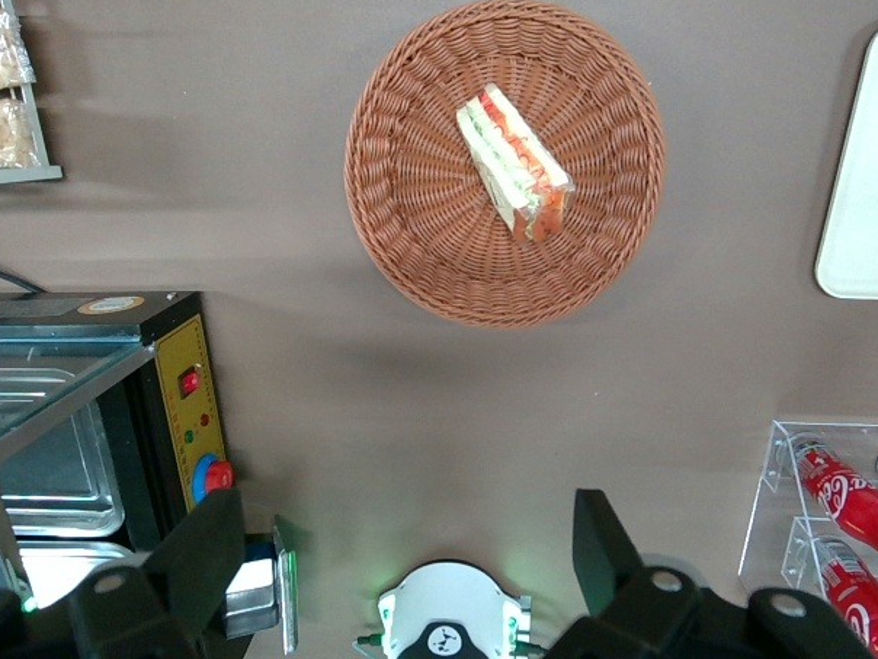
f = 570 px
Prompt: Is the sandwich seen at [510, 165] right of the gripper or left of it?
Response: right

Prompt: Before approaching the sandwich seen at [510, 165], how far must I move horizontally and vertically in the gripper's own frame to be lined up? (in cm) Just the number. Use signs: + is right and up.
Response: 6.1, 12.6

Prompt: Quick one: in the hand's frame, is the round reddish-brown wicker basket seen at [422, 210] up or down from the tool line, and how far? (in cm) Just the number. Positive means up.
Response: 9.1

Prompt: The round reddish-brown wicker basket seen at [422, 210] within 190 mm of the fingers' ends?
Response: No

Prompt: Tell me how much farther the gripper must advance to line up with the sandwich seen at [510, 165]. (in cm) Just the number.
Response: 32.9

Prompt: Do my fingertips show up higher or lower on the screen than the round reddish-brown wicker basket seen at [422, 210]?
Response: Lower

